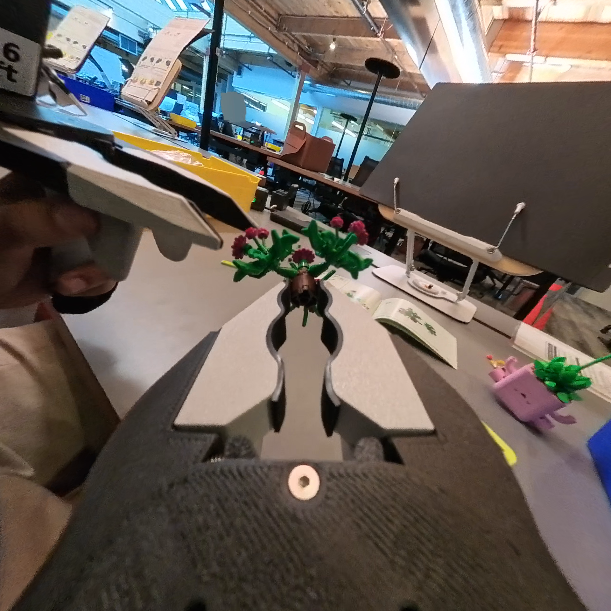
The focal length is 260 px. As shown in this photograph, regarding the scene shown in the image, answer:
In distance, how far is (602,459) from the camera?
0.855 feet

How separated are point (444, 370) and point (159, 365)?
0.33m

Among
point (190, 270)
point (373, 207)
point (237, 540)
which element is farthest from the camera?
point (373, 207)

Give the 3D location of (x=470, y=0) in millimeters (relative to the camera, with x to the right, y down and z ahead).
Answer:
(1723, -3195, 2682)

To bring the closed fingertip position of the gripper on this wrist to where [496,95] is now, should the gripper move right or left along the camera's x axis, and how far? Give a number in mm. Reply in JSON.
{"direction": "right", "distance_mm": 360}

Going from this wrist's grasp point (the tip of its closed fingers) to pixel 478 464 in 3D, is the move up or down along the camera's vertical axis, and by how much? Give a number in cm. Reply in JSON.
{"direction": "down", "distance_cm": 5.0}

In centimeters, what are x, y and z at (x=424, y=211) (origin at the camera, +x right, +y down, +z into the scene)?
(23.7, -18.7, 51.2)

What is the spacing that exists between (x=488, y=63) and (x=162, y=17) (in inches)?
213.20

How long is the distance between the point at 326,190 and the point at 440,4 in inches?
116.94

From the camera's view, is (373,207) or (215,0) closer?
(215,0)

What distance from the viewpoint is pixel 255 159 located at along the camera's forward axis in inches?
98.47

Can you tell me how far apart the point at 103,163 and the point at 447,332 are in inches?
18.50

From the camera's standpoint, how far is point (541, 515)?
0.20 m

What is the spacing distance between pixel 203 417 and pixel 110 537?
0.03 meters

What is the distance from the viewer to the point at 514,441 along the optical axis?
262 mm

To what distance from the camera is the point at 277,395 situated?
7.2 centimetres

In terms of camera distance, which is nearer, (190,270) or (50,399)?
(50,399)

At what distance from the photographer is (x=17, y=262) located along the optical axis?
0.14 metres

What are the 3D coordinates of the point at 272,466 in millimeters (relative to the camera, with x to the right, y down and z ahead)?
(-7, 33, 52)

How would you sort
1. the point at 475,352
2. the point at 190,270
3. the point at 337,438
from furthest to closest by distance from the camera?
the point at 475,352 > the point at 190,270 > the point at 337,438

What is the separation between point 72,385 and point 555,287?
264.0cm

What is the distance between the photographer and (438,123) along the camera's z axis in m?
0.54

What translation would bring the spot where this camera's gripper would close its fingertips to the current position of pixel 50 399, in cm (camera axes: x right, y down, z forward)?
(-22.6, 9.7, 7.4)

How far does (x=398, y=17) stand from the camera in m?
2.99

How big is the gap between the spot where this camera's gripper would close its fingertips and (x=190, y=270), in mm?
259

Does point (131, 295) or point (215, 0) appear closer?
point (131, 295)

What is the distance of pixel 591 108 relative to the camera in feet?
1.29
